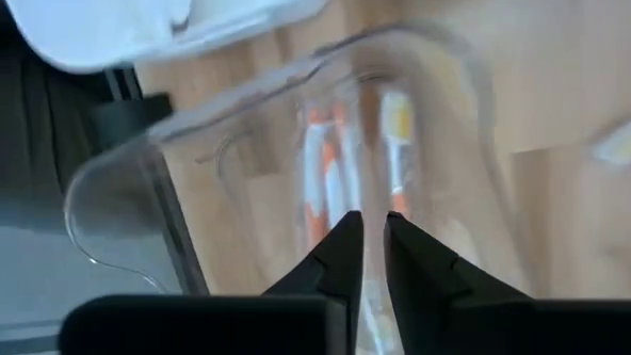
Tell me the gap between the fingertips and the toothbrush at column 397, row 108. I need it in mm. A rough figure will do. 123
